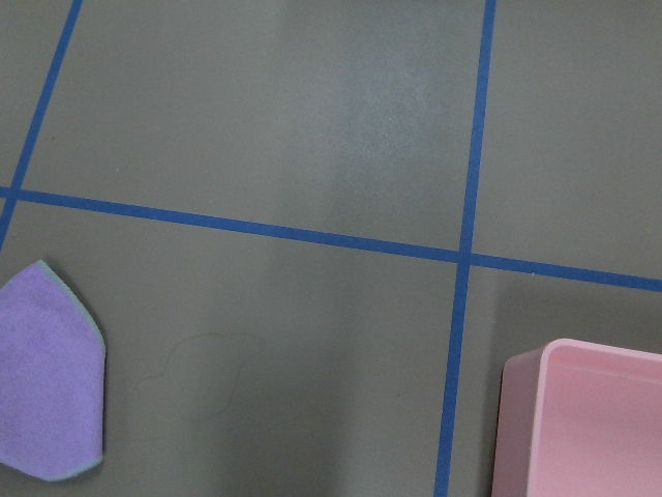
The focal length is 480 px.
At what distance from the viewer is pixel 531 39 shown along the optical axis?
441 mm

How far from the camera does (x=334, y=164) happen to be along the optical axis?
421 millimetres

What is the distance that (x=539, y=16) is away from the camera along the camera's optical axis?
1.464 feet

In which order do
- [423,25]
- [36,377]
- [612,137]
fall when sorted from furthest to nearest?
[423,25] → [612,137] → [36,377]

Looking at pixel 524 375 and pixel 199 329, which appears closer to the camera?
pixel 524 375

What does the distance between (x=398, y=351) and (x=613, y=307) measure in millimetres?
177

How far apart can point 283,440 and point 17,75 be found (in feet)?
1.37

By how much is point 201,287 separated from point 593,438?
12.98 inches

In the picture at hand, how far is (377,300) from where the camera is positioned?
393 mm

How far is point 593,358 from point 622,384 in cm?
7.6

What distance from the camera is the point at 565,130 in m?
0.42

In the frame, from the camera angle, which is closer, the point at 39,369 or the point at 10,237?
the point at 39,369

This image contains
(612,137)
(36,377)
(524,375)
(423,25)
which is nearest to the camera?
(524,375)

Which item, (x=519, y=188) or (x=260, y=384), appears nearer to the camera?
(x=260, y=384)

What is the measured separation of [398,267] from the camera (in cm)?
39.9

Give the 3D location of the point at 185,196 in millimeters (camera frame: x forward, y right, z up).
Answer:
(421, -129, 45)

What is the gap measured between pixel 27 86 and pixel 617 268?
0.55 metres

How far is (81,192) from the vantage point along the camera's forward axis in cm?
42.6

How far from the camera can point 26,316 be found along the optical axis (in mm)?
390

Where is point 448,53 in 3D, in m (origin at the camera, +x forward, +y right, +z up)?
(0.441, 0.107, 0.178)

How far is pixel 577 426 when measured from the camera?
363 mm

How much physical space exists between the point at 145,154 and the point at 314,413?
0.27m

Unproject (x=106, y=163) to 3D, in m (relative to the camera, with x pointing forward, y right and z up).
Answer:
(0.431, -0.204, 0.075)
